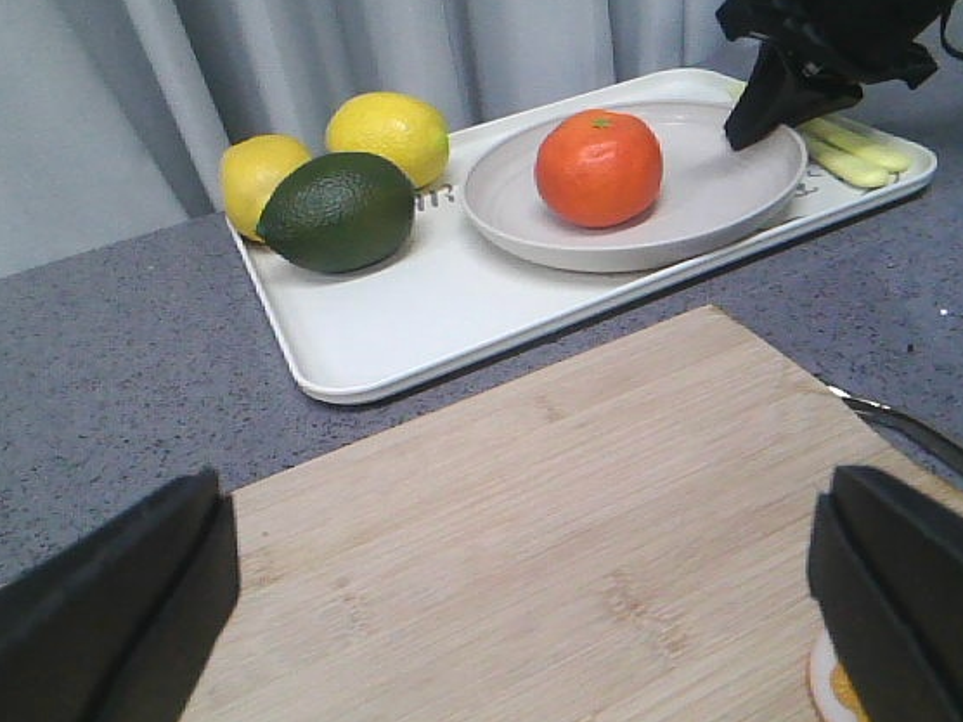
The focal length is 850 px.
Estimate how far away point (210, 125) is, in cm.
57.8
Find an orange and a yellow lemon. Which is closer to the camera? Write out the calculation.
Orange: at (598, 165), depth ≈ 45.1 cm
Yellow lemon: at (399, 127), depth ≈ 52.5 cm
Comparison: 45.1 < 52.5
Closer to the camera: orange
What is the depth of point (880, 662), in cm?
8.8
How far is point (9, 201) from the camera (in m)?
0.53
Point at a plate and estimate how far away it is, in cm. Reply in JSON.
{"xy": [717, 196], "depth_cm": 50.1}
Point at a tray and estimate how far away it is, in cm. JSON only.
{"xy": [364, 338], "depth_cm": 42.7}
